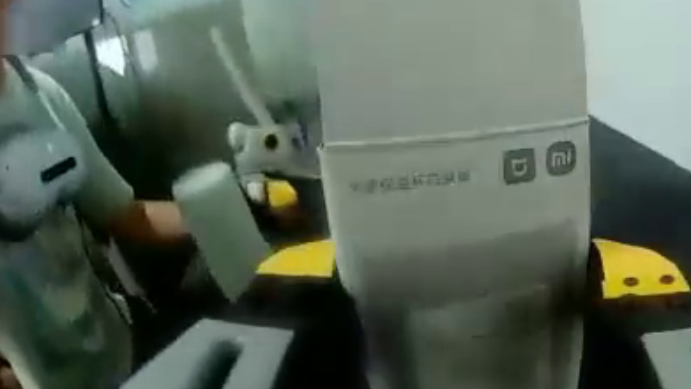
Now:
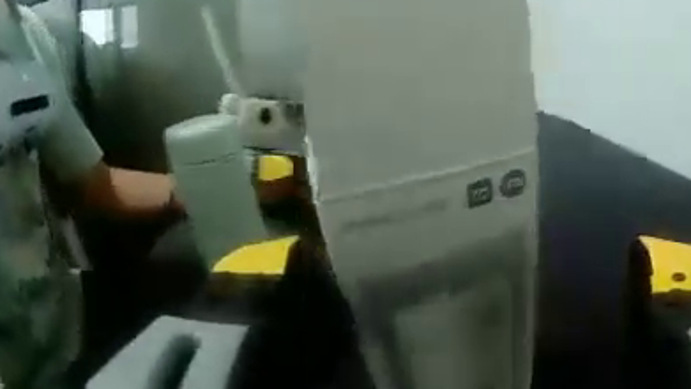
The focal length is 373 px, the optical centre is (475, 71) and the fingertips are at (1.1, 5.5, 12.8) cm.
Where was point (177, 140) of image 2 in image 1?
[185, 196]
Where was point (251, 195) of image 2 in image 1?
[259, 233]
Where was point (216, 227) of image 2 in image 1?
[232, 265]
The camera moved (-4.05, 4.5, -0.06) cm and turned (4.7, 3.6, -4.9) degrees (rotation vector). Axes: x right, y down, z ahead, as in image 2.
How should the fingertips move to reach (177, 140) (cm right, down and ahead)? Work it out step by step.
Same point in image 1: (185, 196)
Lens distortion: too large to triangulate
Estimated depth ≈ 18.3 cm
Right of the camera ≈ -19.5 cm
Down from the camera ≈ 4.5 cm
From the fingertips = (right, down, depth) − fingertips = (-19.5, 4.5, 18.3) − (1.1, 5.5, 12.8) = (-20.6, -1.0, 5.5) cm
Would closing now pinch that exact spot? no
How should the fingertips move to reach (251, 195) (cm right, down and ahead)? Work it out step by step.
Same point in image 1: (259, 233)
Lens distortion: too large to triangulate
Estimated depth ≈ 22.2 cm
Right of the camera ≈ -16.1 cm
Down from the camera ≈ 8.9 cm
From the fingertips = (right, down, depth) − fingertips = (-16.1, 8.9, 22.2) − (1.1, 5.5, 12.8) = (-17.2, 3.4, 9.4) cm
Would closing now pinch that exact spot? no
